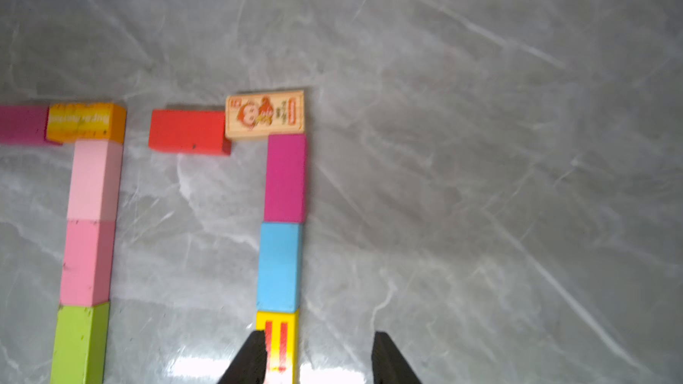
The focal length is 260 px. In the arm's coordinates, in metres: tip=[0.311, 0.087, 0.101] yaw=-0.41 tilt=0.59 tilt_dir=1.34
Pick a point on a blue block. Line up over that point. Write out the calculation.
Blue block: at (279, 261)
Where the gripper would land: (336, 289)
Gap right in the picture ~ -0.039 m
Gap up in the picture ~ 0.020 m
Picture right, in the arm's axes = (cos(yaw), sin(yaw)) = (cos(-0.41), sin(-0.41)) = (0.917, -0.399)
Picture up, in the arm's axes = (-sin(yaw), cos(yaw)) = (0.399, 0.917)
Move = gap right * picture right + gap up * picture up = -0.039 * (0.917, -0.399) + 0.020 * (0.399, 0.917) = (-0.028, 0.034) m
Goal = tip + move = (0.311, 0.087) + (-0.028, 0.034) = (0.283, 0.121) m
Distance to move = sqrt((-0.028)**2 + 0.034**2) = 0.044 m
Lined up already (within 0.02 m)? 0.044 >= 0.02, so no
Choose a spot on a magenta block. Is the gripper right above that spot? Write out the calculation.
Magenta block: at (284, 165)
Where the gripper would land: (336, 289)
Gap right in the picture ~ -0.036 m
Gap up in the picture ~ 0.085 m
Picture right, in the arm's axes = (cos(yaw), sin(yaw)) = (cos(-0.41), sin(-0.41)) = (0.917, -0.399)
Picture up, in the arm's axes = (-sin(yaw), cos(yaw)) = (0.399, 0.917)
Move = gap right * picture right + gap up * picture up = -0.036 * (0.917, -0.399) + 0.085 * (0.399, 0.917) = (0.001, 0.092) m
Goal = tip + move = (0.311, 0.087) + (0.001, 0.092) = (0.312, 0.179) m
Distance to move = sqrt(0.001**2 + 0.092**2) = 0.092 m
Lined up (within 0.02 m)? 0.092 >= 0.02, so no
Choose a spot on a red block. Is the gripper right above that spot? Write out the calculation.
Red block: at (185, 131)
Where the gripper would land: (336, 289)
Gap right in the picture ~ -0.113 m
Gap up in the picture ~ 0.110 m
Picture right, in the arm's axes = (cos(yaw), sin(yaw)) = (cos(-0.41), sin(-0.41)) = (0.917, -0.399)
Picture up, in the arm's axes = (-sin(yaw), cos(yaw)) = (0.399, 0.917)
Move = gap right * picture right + gap up * picture up = -0.113 * (0.917, -0.399) + 0.110 * (0.399, 0.917) = (-0.060, 0.146) m
Goal = tip + move = (0.311, 0.087) + (-0.060, 0.146) = (0.251, 0.233) m
Distance to move = sqrt((-0.060)**2 + 0.146**2) = 0.158 m
Lined up (within 0.02 m)? 0.158 >= 0.02, so no
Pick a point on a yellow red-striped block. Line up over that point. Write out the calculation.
Yellow red-striped block: at (279, 325)
Where the gripper would land: (336, 289)
Gap right in the picture ~ -0.038 m
Gap up in the picture ~ -0.021 m
Picture right, in the arm's axes = (cos(yaw), sin(yaw)) = (cos(-0.41), sin(-0.41)) = (0.917, -0.399)
Picture up, in the arm's axes = (-sin(yaw), cos(yaw)) = (0.399, 0.917)
Move = gap right * picture right + gap up * picture up = -0.038 * (0.917, -0.399) + (-0.021) * (0.399, 0.917) = (-0.043, -0.004) m
Goal = tip + move = (0.311, 0.087) + (-0.043, -0.004) = (0.268, 0.083) m
Distance to move = sqrt((-0.043)**2 + (-0.004)**2) = 0.043 m
Lined up already (within 0.02 m)? 0.043 >= 0.02, so no
